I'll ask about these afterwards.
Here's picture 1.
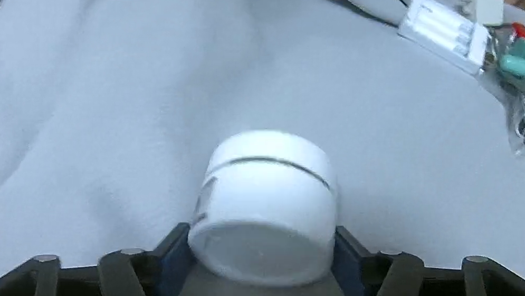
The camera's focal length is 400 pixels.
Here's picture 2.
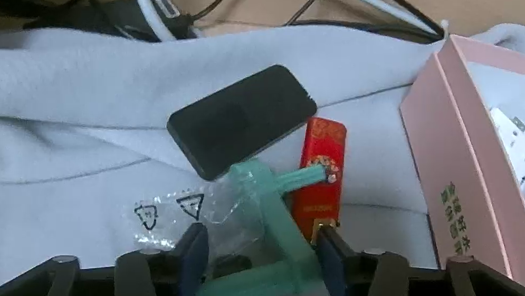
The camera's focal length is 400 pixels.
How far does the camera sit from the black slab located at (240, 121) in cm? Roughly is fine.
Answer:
about 21 centimeters
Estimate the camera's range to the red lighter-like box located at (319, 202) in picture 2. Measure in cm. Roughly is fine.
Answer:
about 19 centimeters
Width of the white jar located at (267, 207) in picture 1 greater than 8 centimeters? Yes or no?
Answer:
no
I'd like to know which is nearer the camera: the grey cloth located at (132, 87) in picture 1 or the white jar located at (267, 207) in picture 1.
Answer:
the white jar
